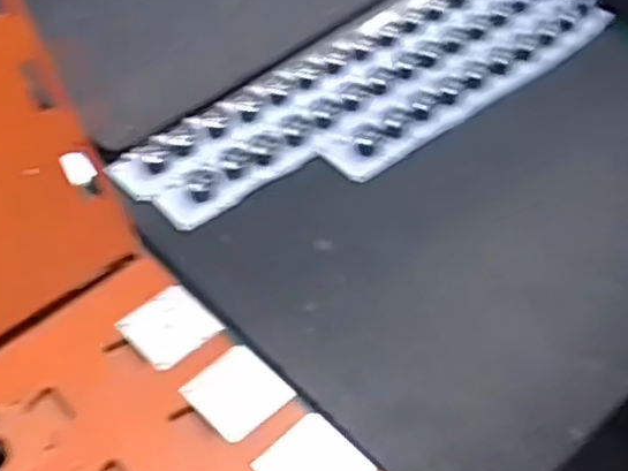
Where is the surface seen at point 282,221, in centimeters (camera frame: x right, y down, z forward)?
(-2.3, -1.0, 57.6)

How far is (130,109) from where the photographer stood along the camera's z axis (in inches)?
23.90

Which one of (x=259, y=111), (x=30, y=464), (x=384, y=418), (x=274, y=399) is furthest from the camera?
(x=259, y=111)

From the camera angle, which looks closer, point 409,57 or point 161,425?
point 161,425

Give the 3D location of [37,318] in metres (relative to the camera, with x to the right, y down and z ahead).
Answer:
(-0.166, 0.050, 0.457)

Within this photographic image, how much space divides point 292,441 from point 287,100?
310mm

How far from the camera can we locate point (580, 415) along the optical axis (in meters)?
0.515

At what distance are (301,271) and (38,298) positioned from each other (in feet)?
0.588

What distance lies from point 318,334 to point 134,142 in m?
0.213

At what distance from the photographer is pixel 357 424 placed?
1.573 ft

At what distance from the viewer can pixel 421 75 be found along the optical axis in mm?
699

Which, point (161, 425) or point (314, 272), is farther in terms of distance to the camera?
point (314, 272)

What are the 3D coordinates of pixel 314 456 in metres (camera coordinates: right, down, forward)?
(-0.001, 0.118, 0.424)

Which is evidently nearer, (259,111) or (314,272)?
(314,272)

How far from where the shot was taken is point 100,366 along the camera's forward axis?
1.464ft

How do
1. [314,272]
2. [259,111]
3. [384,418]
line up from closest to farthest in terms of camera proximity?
[384,418]
[314,272]
[259,111]

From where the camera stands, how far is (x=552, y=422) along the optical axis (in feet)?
1.685

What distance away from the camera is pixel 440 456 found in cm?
48.2

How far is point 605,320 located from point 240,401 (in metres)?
0.271

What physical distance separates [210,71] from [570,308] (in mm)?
336

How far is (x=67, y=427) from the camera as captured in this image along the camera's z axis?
41.8cm

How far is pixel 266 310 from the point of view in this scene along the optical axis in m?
0.519

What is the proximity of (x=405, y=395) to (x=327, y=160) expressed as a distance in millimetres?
199
